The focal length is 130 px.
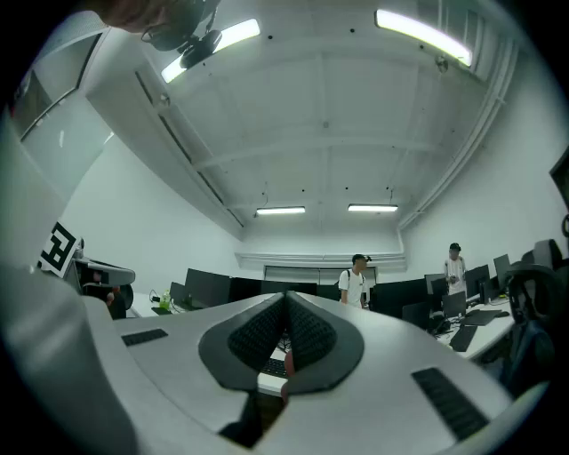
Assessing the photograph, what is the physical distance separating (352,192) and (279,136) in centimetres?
224.4

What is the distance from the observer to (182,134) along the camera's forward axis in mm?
2097

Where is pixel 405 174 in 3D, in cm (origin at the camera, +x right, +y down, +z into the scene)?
(278.3, -119.7, 238.6)

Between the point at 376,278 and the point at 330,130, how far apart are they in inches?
162.76

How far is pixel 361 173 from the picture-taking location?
8.792 ft

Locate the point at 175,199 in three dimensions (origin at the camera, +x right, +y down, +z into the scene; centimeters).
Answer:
(-219.1, -53.1, 221.0)

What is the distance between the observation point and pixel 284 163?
2.735 metres

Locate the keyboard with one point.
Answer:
(271, 365)

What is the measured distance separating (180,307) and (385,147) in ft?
13.193

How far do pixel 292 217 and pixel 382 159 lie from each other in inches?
116.93

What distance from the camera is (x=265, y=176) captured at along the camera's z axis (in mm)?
3099

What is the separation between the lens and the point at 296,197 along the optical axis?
11.857 ft

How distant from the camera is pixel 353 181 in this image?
2915mm

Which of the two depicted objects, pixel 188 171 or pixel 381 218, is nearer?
pixel 188 171

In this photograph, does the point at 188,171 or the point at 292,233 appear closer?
the point at 188,171

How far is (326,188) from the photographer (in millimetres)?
3235

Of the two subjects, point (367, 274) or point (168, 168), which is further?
point (367, 274)

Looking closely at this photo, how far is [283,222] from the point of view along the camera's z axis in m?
4.601
